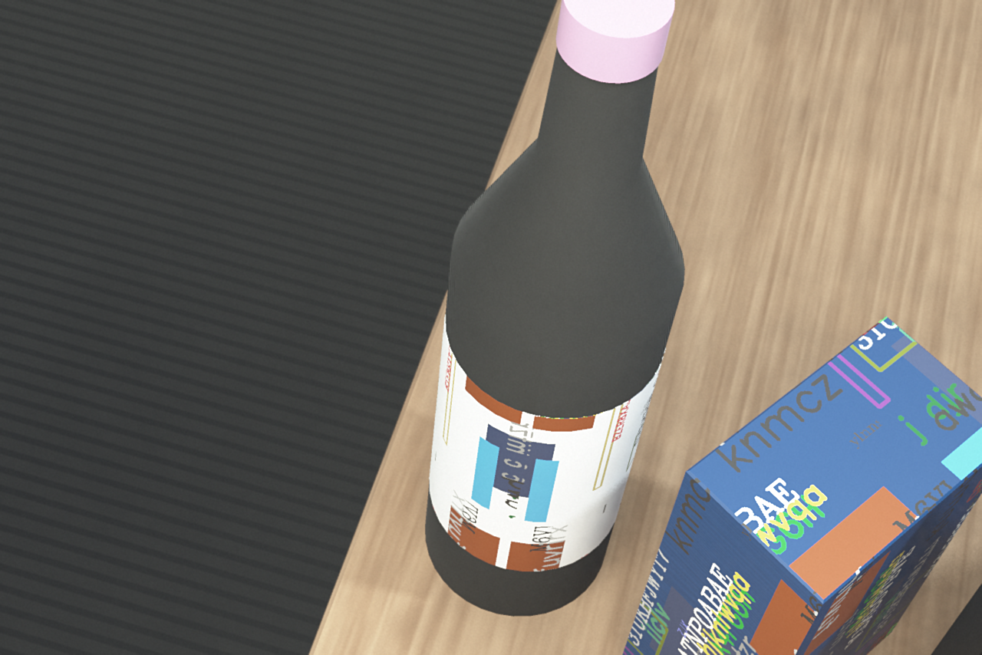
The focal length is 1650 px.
Say the depth of the spot at [891, 631]. -> Approx. 66.9 centimeters
Checking: how far is the spot at [945, 435] from the bottle at [555, 328]? -> Approx. 13.8 centimeters
distance from the spot at [530, 515] to the spot at [512, 569]? -> Approx. 4.4 centimeters
How far is the spot at [512, 569] from where the picture was taken? -> Approx. 63.1 centimeters
Please tell me the depth of the bottle at [555, 328] as seen from the camera. -> Approx. 50.7 centimeters
depth check: the spot at [898, 607] vs the spot at [804, 473], which is farther -> The spot at [898, 607]
